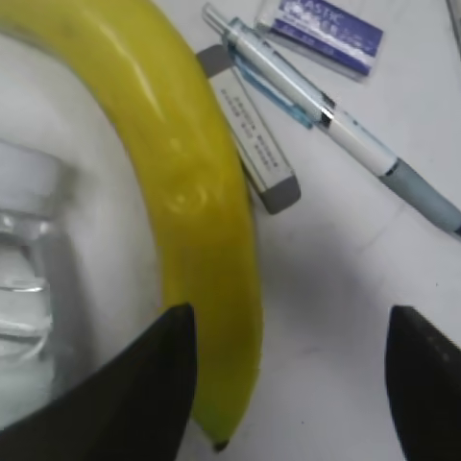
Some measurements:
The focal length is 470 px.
- If a left-to-right scan line sweeps across the photo, does it pass the gripper before or after the yellow banana?
- After.
- From the camera's view, which way would the bottle at (25, 283) have to be slid to move it away from the gripper, right or left?
- Left.
- For a viewer looking at a mirror reflection of this photo, which item sits on the right-hand side, the eraser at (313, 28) or the bottle at (25, 283)?
- The bottle.
- If a vertical line is drawn on the image halfway between the yellow banana and the white cap at (16, 178), is the white cap at (16, 178) to its left or right?
- Left.
- Moving the eraser which way, left or right, would make it less off-centre in the picture?
- Left.
- Suppose the image is mirrored across its horizontal midline. Is the white cap at (16, 178) then left or right of centre?
- Left.
